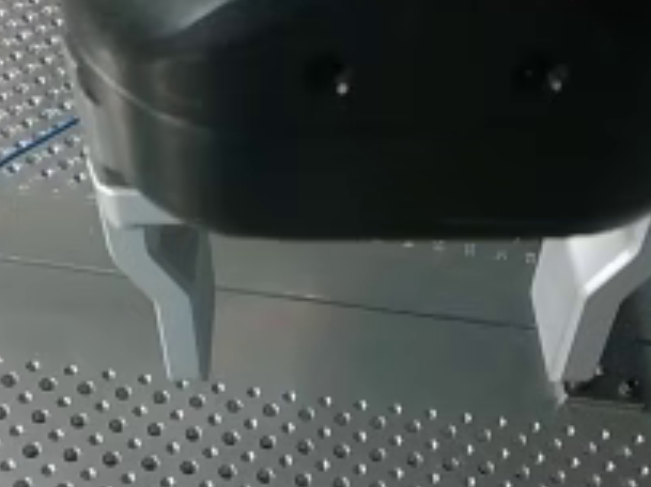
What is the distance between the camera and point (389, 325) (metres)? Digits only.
0.579
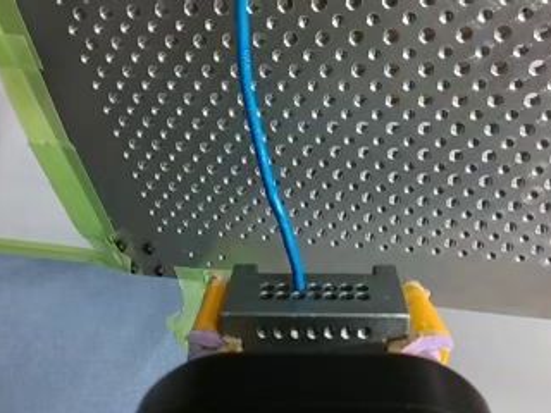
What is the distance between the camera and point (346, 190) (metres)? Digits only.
0.377
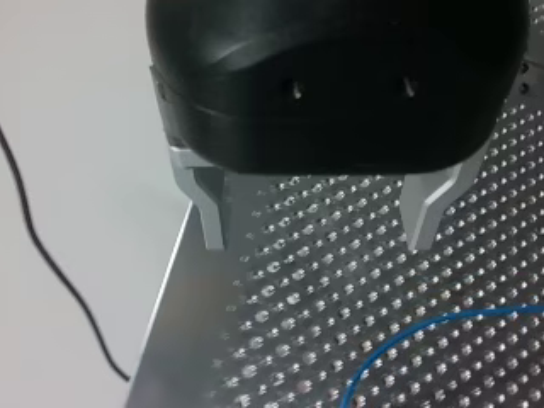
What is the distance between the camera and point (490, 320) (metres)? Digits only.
0.414
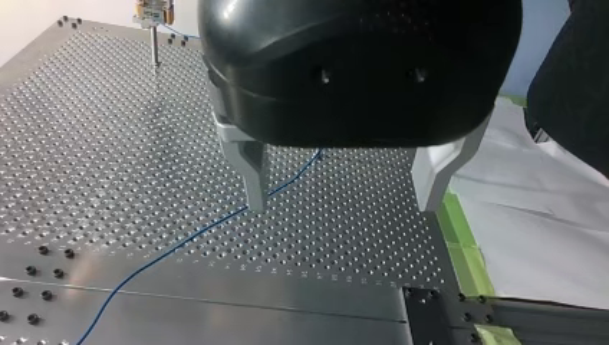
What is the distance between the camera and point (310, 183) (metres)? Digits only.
0.717
